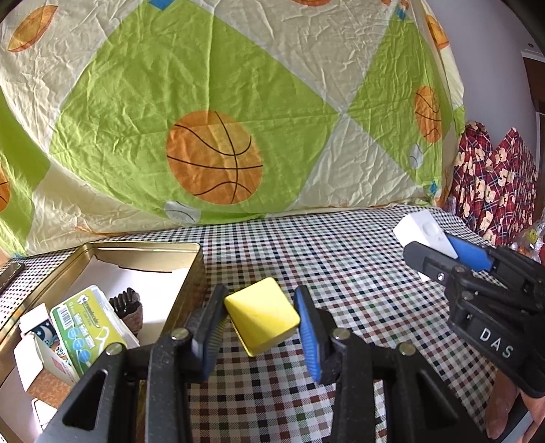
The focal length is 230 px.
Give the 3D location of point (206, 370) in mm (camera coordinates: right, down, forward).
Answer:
(-23, 53, 65)

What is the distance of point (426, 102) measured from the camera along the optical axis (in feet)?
1.39

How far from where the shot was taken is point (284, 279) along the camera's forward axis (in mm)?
272

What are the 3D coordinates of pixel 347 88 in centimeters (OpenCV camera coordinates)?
(14.7, -25.8, 36.0)

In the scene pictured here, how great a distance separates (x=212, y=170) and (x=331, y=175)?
0.22 metres

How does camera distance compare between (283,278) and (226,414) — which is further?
(283,278)

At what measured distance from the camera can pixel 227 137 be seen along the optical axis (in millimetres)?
331

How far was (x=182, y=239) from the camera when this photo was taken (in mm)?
353

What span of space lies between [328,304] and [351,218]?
25.4 cm

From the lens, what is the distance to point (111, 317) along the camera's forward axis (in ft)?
0.37

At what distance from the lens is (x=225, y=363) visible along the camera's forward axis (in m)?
0.16

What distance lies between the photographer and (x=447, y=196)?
1.968 ft

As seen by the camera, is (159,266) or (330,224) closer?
(159,266)

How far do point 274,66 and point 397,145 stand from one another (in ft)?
1.07

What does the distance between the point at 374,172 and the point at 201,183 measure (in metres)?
0.36

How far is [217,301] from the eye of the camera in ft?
0.32

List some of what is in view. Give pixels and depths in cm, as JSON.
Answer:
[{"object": "yellow block", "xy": [263, 316], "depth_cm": 9.6}, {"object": "checked tablecloth", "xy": [340, 248], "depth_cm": 33.6}, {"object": "open tin", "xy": [194, 274], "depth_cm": 20.8}]
